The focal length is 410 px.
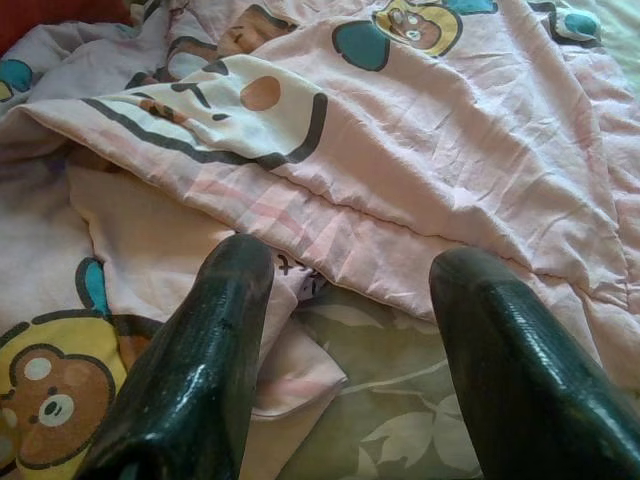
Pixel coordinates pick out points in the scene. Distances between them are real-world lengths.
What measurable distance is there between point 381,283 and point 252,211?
91 millimetres

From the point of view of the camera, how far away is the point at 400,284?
9.93 inches

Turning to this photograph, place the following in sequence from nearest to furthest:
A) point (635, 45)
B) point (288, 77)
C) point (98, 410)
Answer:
point (98, 410) → point (288, 77) → point (635, 45)

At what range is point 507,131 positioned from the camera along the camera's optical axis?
29.1 centimetres

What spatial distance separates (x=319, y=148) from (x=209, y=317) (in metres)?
0.227

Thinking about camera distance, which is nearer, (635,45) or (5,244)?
(5,244)

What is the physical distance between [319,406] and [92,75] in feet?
1.144

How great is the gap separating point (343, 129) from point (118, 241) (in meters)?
0.162

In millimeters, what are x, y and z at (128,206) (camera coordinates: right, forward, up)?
(-106, 221, 19)

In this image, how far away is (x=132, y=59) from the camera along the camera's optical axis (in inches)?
16.62

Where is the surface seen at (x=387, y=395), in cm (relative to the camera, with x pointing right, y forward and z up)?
(4.2, 25.2, -9.8)

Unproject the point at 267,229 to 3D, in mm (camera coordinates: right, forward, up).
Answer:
(-31, 235, 6)

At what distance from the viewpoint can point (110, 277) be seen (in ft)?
0.667

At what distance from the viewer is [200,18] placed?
17.65 inches

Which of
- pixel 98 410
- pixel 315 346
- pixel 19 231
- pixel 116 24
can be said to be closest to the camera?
pixel 98 410

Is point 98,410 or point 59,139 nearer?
point 98,410

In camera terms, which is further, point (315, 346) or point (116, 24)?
point (116, 24)

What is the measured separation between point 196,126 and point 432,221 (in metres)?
0.162

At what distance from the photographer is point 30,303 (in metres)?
0.186

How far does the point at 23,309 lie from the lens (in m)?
0.185

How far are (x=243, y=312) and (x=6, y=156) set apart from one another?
8.50 inches

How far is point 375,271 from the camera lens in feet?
0.832

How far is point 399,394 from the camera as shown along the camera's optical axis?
0.826 feet
